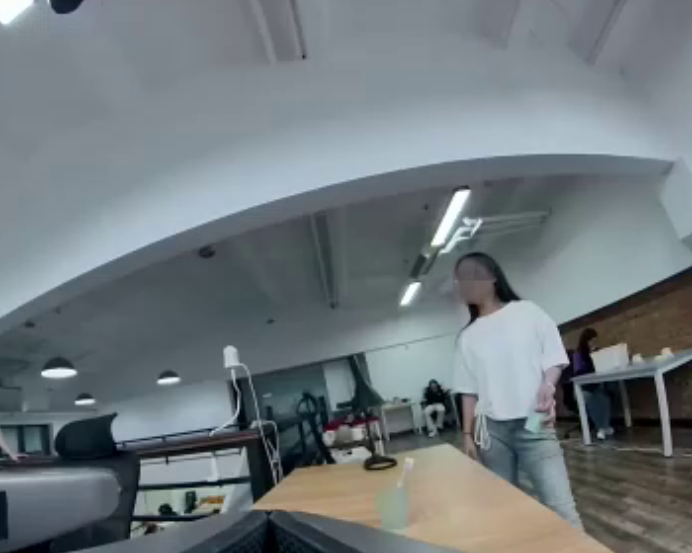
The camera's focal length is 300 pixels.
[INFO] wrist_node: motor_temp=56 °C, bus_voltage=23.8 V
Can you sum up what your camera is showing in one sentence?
A woman in a white T-shirt and jeans stands beside a wooden table in a large office-like room, with other people seated in the background.
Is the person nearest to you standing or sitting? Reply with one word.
Standing
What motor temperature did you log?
The logged motor temperature was 56 °C.
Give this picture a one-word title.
Workspace
Say which is more distant from the camera: the cup at [394, 502] or the surface at [226, 79].
surface at [226, 79]
